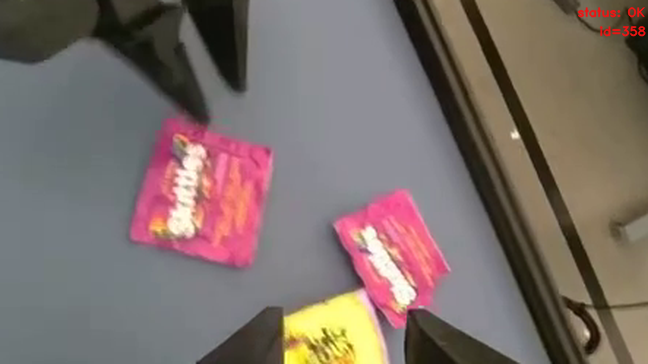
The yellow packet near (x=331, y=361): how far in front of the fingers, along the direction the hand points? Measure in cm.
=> Approximately 15.4 cm
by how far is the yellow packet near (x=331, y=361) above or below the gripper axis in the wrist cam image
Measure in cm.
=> 11.7 cm down
